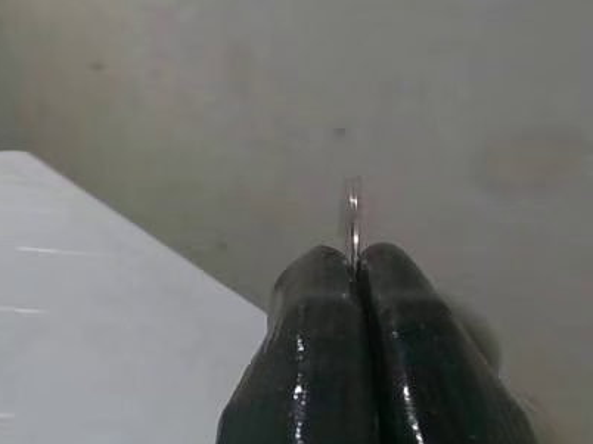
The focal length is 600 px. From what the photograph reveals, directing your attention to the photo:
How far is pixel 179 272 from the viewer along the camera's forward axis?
524 mm

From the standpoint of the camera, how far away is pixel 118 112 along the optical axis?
0.938 meters

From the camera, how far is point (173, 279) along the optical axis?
510mm

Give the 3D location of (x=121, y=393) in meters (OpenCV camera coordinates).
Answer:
(-0.104, 0.102, 0.354)

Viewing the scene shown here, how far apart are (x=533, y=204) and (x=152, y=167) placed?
1.991ft

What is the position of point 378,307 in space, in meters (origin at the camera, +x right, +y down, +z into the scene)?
(0.010, 0.011, 0.076)

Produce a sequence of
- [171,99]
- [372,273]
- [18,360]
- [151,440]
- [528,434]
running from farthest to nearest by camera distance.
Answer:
[171,99], [18,360], [151,440], [372,273], [528,434]

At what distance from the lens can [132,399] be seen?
0.351 m

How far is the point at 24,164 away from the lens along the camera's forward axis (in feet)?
2.757

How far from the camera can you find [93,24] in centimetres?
96.1

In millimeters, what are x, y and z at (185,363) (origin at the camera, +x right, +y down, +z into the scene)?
(-73, 93, 391)

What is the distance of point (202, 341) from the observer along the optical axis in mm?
419

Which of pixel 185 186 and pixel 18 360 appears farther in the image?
pixel 185 186

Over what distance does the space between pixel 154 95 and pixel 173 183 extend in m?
0.129

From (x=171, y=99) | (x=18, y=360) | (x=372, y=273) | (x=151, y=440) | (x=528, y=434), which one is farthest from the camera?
(x=171, y=99)

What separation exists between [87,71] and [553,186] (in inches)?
32.42

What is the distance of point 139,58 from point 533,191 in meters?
0.640

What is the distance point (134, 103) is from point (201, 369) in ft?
1.991

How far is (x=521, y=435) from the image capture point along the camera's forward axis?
0.062 m

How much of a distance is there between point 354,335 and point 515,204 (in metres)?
0.390

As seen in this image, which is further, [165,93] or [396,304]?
[165,93]

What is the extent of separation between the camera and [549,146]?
1.326 ft
